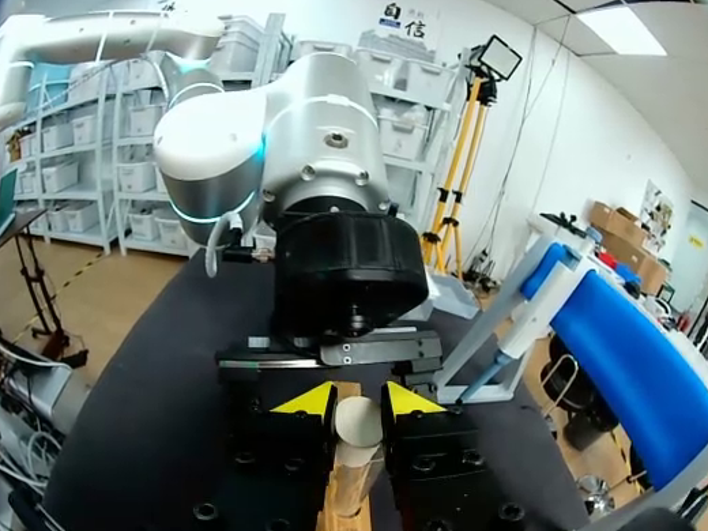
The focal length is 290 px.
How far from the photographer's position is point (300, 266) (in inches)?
4.10

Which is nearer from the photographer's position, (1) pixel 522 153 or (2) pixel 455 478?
(2) pixel 455 478

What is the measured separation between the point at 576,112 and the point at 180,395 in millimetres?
3371

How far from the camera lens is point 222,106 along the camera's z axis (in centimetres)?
19.4

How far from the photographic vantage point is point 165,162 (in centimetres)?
18.2

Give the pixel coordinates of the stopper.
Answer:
[356, 422]

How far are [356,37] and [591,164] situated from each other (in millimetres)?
2618

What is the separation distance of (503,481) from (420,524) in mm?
341

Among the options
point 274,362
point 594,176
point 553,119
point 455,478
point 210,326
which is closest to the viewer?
point 455,478

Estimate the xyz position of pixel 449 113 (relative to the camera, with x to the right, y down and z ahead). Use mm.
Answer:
(573, -932, 1506)

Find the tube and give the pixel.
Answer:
(349, 478)

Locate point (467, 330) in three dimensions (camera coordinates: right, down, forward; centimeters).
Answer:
(22.9, 12.9, 53.8)

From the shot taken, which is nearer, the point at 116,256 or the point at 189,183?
the point at 189,183

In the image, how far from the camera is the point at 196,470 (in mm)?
218

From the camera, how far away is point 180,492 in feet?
0.61

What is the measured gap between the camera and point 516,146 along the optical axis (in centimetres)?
210.2

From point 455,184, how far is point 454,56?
3.652ft

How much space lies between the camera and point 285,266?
109 mm

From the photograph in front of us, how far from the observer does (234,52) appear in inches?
51.41
